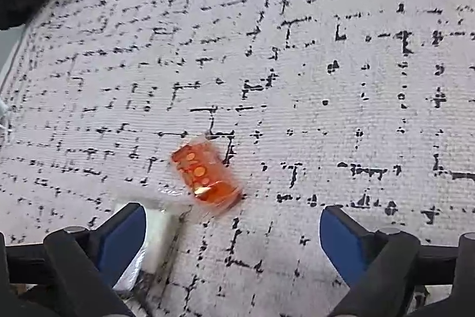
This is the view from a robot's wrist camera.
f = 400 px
**Is the measured width of the orange packet seen at [205, 173] above 14 mm?
[A] No
[B] Yes**
B

**From what you can see on screen, is the white packet seen at [158, 238] up or down from the orange packet seen at [205, 173]?
[A] up
[B] down**
B

